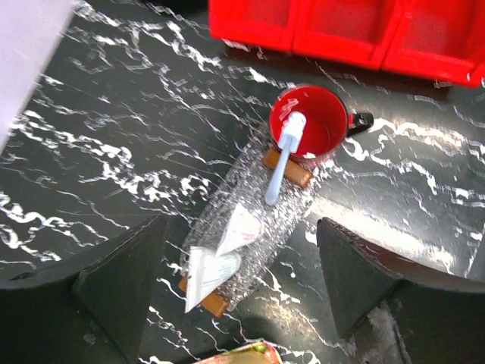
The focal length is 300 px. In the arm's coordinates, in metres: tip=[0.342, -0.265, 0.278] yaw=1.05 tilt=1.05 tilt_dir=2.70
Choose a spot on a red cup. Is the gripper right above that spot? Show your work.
Red cup: at (330, 123)
Spot straight below the gripper: (263, 231)
Gap right in the picture ≈ 0.084 m
Gap up in the picture ≈ 0.138 m
Picture right, in the arm's axes = (cos(yaw), sin(yaw)) = (cos(1.05), sin(1.05)) = (0.498, 0.867)
Picture up, in the arm's axes = (-sin(yaw), cos(yaw)) = (-0.867, 0.498)
Move = gap right × picture right + gap up × picture up = 0.084 × (0.498, 0.867) + 0.138 × (-0.867, 0.498) = (-0.078, 0.142) m
New position = tip + move = (0.342, -0.265) + (-0.078, 0.142) = (0.264, -0.123) m
Distance to move = √((-0.078)² + 0.142²) = 0.162 m
Lined up (within 0.02 m)? 0.162 ≥ 0.02, so no
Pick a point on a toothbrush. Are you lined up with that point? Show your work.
Toothbrush: at (292, 133)
Spot straight below the gripper: (263, 231)
Gap right in the picture ≈ 0.030 m
Gap up in the picture ≈ 0.072 m
Picture right, in the arm's axes = (cos(yaw), sin(yaw)) = (cos(1.05), sin(1.05)) = (0.498, 0.867)
Picture up, in the arm's axes = (-sin(yaw), cos(yaw)) = (-0.867, 0.498)
Move = gap right × picture right + gap up × picture up = 0.030 × (0.498, 0.867) + 0.072 × (-0.867, 0.498) = (-0.047, 0.062) m
New position = tip + move = (0.342, -0.265) + (-0.047, 0.062) = (0.295, -0.203) m
Distance to move = √((-0.047)² + 0.062²) = 0.078 m
Lined up (within 0.02 m)? 0.078 ≥ 0.02, so no
